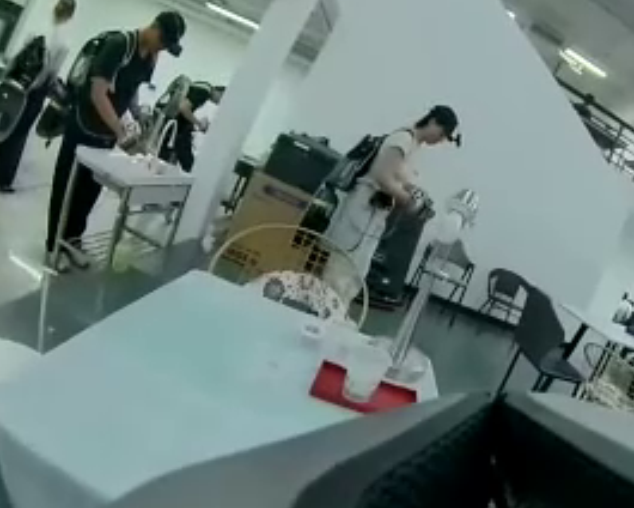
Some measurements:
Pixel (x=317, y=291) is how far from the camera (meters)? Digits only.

1.395

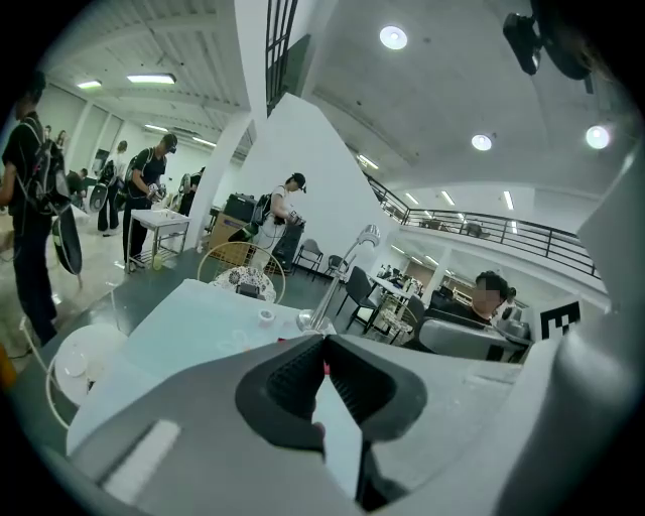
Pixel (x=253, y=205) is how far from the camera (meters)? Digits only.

2.211

